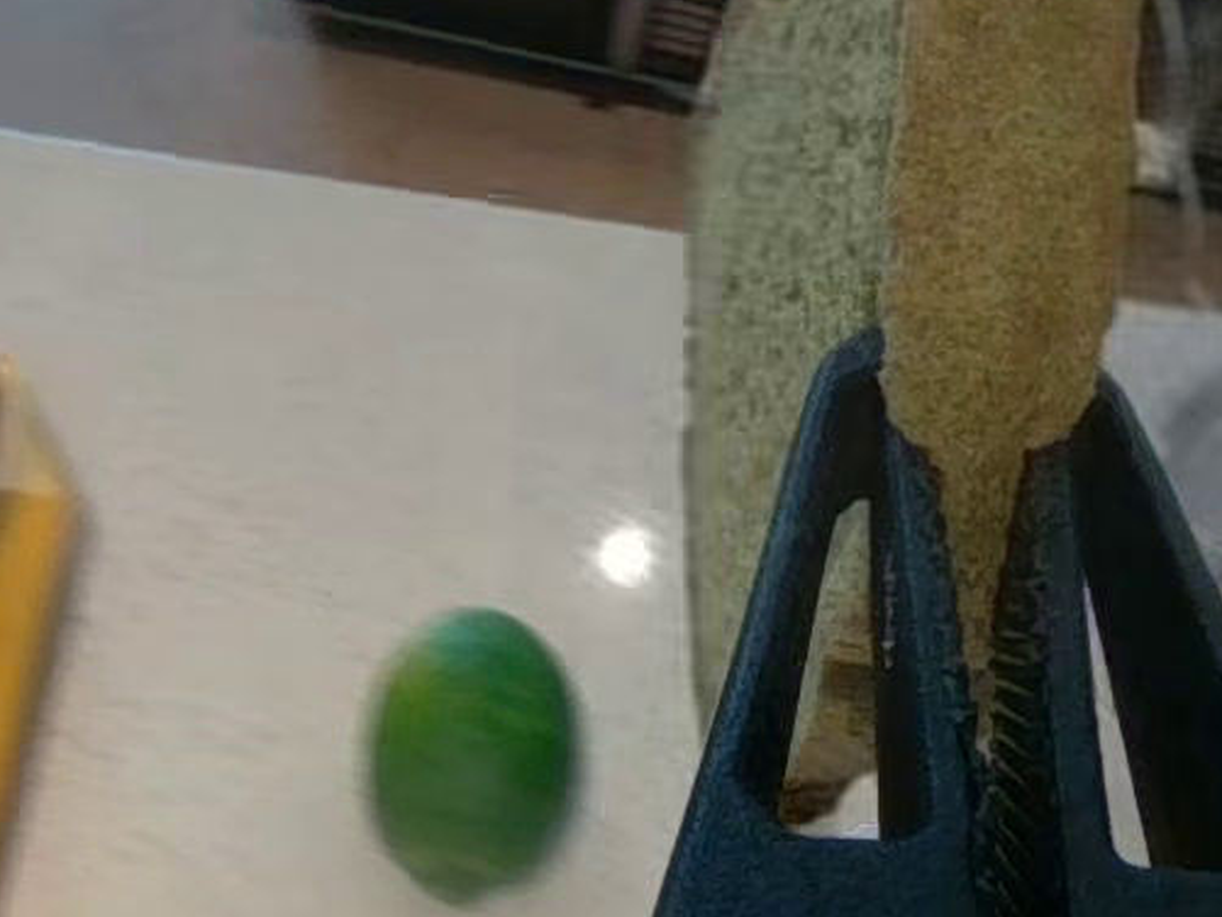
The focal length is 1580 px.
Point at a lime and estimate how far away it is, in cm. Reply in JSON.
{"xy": [469, 727], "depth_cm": 44.3}
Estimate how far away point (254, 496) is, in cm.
54.2
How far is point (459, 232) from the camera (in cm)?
63.3
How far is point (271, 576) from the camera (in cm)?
52.6
